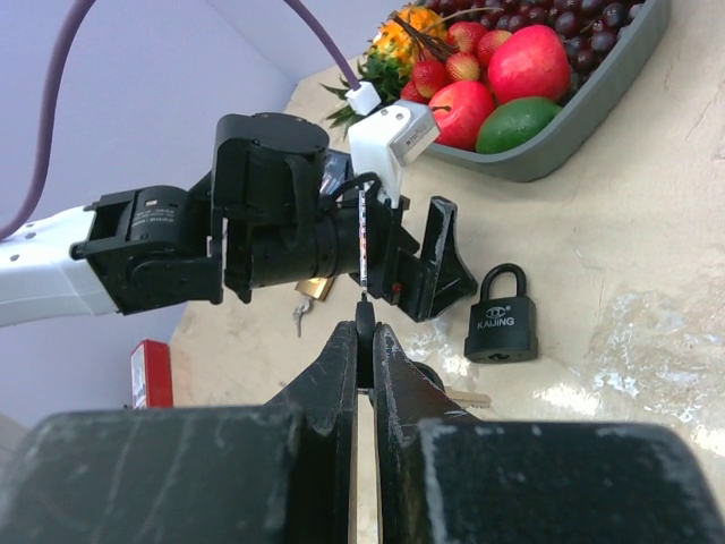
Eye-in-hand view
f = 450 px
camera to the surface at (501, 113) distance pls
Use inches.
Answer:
15.7in.
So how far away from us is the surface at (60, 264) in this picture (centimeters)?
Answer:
26.8cm.
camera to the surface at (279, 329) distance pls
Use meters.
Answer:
0.601m.
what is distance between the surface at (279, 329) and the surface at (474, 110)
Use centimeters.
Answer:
36.3cm.
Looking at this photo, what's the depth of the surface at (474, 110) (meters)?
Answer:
0.436m.
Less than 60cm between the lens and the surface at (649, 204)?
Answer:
Yes.
